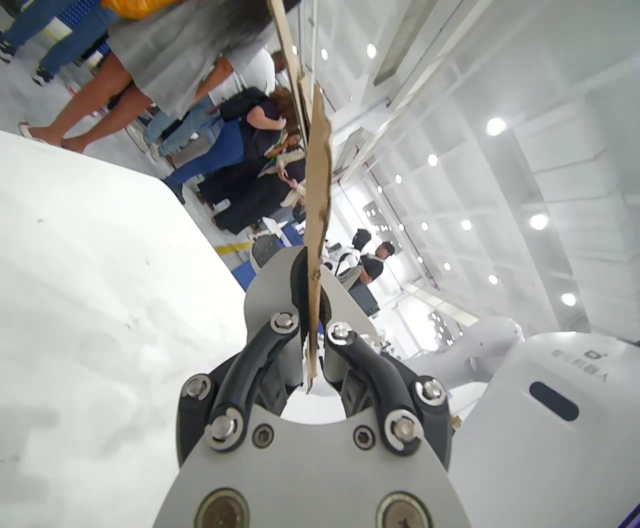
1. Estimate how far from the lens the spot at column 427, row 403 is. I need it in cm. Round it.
Around 7 centimetres.
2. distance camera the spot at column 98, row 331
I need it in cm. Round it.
Around 27 centimetres.
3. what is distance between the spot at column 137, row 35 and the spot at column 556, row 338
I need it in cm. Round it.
Around 173 centimetres.
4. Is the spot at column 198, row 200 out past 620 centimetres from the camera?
No.
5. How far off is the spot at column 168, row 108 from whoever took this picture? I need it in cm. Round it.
Around 124 centimetres.
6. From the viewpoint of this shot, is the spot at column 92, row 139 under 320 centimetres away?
Yes.
